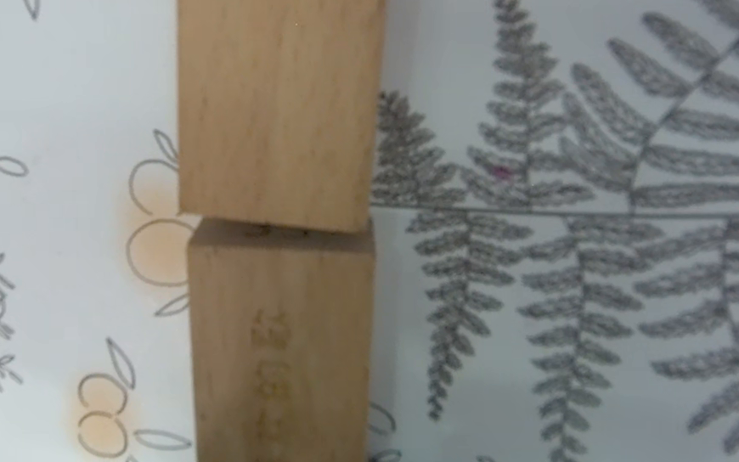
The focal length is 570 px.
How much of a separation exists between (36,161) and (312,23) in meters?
0.053

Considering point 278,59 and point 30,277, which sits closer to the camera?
point 278,59

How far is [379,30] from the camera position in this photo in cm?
6.5

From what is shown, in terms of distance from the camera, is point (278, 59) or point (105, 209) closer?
point (278, 59)

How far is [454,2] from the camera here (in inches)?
3.03

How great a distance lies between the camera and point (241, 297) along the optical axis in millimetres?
75

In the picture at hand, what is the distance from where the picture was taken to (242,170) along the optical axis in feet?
0.228

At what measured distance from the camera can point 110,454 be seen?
10.4 cm

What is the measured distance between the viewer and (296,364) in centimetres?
7.9

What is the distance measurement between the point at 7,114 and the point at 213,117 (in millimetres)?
42

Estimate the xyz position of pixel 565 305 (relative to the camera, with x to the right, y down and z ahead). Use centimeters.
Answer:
(2.8, 1.0, 9.2)

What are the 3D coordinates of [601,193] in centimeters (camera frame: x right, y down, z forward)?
(3.1, -0.6, 8.6)

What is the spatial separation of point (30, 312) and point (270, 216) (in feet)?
0.179

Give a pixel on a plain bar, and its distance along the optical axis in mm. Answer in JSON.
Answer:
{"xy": [281, 366], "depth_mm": 79}

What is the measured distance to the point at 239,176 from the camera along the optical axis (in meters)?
0.070

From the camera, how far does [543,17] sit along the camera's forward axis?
0.078 metres

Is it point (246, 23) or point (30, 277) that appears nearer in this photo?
point (246, 23)

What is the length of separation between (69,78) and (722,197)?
0.095 meters
